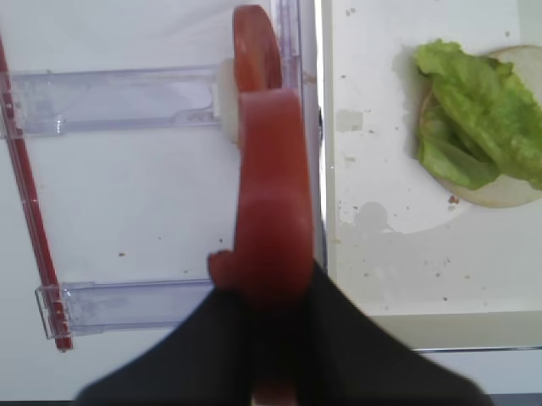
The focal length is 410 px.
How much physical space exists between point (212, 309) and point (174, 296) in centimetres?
21.3

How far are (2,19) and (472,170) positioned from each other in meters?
0.269

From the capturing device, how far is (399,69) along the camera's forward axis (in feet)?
0.767

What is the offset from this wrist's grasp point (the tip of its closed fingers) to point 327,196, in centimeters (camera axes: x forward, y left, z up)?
(13.6, -3.3, 1.9)

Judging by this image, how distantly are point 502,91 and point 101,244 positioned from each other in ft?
0.832

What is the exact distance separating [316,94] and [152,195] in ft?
0.393

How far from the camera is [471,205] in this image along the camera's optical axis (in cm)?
25.7

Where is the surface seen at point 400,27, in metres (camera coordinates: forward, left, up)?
(0.228, -0.070, 0.085)

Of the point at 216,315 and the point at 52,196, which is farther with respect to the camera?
the point at 52,196

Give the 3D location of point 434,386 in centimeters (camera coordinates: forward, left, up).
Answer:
(5.5, -2.1, -2.7)

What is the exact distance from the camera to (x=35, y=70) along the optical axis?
0.242 m

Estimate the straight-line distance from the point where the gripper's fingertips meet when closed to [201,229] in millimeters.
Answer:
154

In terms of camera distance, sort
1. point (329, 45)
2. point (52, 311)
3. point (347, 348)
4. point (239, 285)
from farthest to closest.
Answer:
point (52, 311), point (329, 45), point (239, 285), point (347, 348)

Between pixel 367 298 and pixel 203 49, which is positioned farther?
pixel 367 298

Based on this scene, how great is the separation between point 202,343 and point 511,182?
217 mm

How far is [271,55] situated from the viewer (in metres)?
0.207

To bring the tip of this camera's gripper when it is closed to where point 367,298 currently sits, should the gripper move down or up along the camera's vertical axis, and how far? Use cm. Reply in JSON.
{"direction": "down", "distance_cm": 4.9}

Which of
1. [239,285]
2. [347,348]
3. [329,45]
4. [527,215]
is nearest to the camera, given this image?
[347,348]

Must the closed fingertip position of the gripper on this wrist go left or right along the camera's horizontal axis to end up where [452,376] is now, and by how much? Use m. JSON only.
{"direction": "right", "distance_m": 0.024}

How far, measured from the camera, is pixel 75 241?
0.897 feet

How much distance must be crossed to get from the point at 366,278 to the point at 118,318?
0.565ft

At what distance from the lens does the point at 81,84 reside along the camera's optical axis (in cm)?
24.3

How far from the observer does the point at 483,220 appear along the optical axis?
0.847 feet

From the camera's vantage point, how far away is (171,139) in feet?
0.825

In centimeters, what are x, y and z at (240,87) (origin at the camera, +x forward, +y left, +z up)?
(17.6, 1.3, 4.0)

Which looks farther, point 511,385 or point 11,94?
point 511,385

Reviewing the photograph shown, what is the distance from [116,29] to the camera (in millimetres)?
234
